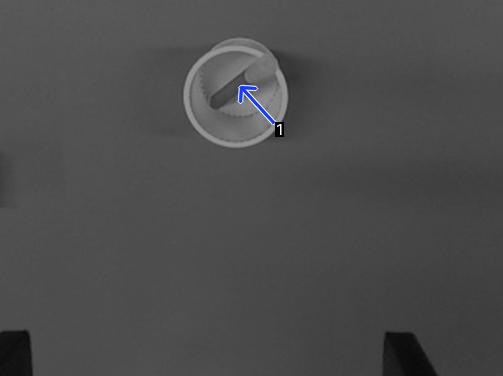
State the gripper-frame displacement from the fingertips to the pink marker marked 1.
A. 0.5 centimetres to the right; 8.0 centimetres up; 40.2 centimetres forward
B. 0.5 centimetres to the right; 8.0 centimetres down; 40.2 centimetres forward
A. 0.5 centimetres to the right; 8.0 centimetres up; 40.2 centimetres forward
